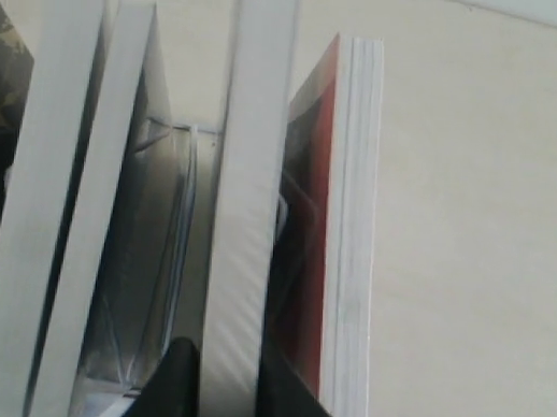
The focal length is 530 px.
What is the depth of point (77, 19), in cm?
17.2
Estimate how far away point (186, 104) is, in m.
0.40
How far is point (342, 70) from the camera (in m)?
0.18
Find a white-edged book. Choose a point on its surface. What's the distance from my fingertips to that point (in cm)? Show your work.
Where the fingertips would meet: at (223, 375), depth: about 12.0 cm
White-edged book: at (247, 193), depth: about 10.3 cm
Forward = object depth - fingertip depth = 10.3 - 12.0 = -1.7 cm
Right of the fingertips: about 0.5 cm
Down from the fingertips: about -4.0 cm
Straight-line distance = sqrt(forward^2 + right^2 + down^2) = sqrt((-1.7)^2 + 0.5^2 + (-4.0)^2) = 4.4 cm
